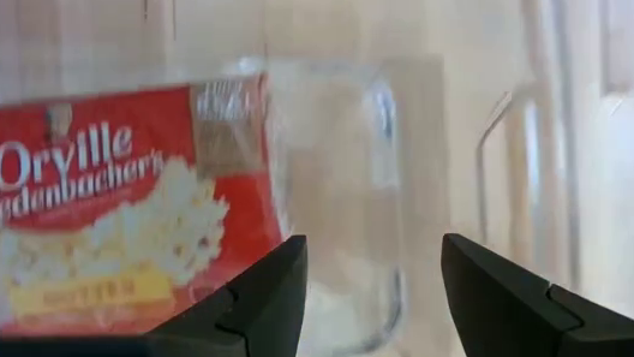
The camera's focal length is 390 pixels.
Along the gripper's pointing direction, would the food packet at 114,160 lie beyond a 5 inches advance? (yes/no)
Answer: no
What's the vertical misalignment between the gripper heading and the food packet at 114,160, seen in the wrist cam?
Answer: up: 0.4 inches
What's the left-right separation from the fingertips to the food packet at 114,160?
Answer: left: 4.2 inches
